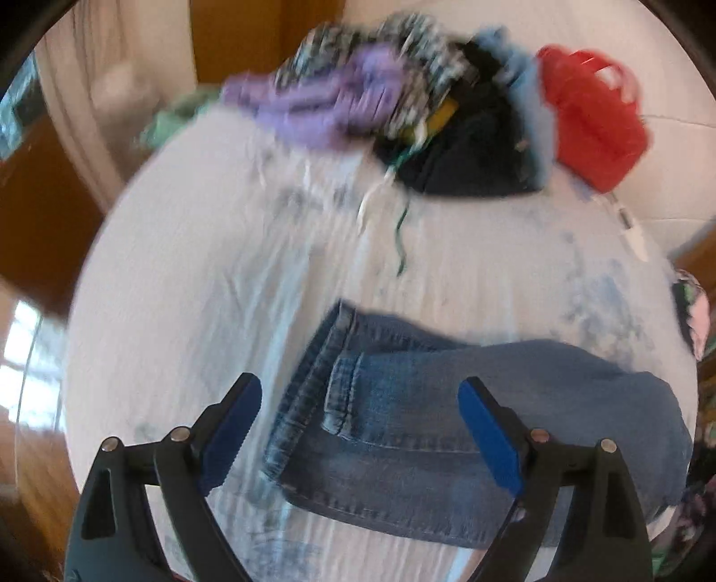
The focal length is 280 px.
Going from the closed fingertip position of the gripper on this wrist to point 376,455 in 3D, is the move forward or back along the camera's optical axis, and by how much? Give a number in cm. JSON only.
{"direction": "forward", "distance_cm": 4.5}

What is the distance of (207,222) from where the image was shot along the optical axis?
23.1cm

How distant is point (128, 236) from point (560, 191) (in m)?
0.643

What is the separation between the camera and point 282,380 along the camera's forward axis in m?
0.192

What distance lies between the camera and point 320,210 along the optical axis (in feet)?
0.834

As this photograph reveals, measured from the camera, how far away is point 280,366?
0.195 metres

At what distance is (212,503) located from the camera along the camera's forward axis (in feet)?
0.475

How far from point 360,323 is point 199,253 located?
157mm

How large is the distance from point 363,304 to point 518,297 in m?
0.167

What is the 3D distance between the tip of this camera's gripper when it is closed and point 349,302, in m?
0.093

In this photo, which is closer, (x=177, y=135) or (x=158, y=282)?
(x=158, y=282)

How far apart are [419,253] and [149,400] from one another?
27.2 cm

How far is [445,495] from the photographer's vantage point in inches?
6.57

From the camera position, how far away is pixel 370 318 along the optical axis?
0.699ft

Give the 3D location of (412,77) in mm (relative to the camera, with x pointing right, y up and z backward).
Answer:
(57, 229, -207)

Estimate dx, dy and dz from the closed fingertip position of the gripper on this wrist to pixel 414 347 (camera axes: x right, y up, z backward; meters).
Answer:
(0.045, 0.000, -0.078)

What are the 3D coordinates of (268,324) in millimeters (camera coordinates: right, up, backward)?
(-68, -17, -206)

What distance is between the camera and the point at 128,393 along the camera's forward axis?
6.37 inches

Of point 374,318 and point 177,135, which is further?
point 177,135

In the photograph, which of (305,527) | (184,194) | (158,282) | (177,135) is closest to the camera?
(305,527)

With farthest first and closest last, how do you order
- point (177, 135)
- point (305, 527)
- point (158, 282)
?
1. point (177, 135)
2. point (158, 282)
3. point (305, 527)

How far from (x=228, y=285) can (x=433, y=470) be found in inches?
8.67

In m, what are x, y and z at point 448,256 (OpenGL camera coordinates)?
(0.090, 0.045, -0.257)

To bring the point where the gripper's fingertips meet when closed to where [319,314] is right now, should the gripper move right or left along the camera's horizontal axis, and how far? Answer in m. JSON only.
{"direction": "left", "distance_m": 0.029}

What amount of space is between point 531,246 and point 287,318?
29.3 centimetres

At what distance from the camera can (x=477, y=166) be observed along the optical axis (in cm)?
27.6

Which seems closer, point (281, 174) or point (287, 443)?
point (287, 443)
